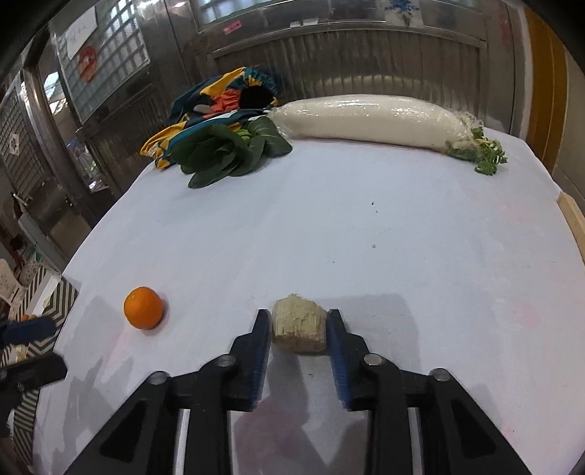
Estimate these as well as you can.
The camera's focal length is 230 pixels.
camera depth of point (238, 321) = 0.140 m
camera depth of point (226, 93) = 0.399 m
camera depth of point (296, 271) = 0.160 m
camera depth of point (251, 236) = 0.197 m
camera depth of point (124, 136) = 0.672 m
camera depth of point (260, 318) = 0.107 m
point (296, 271) → point (104, 194) length = 1.786 m
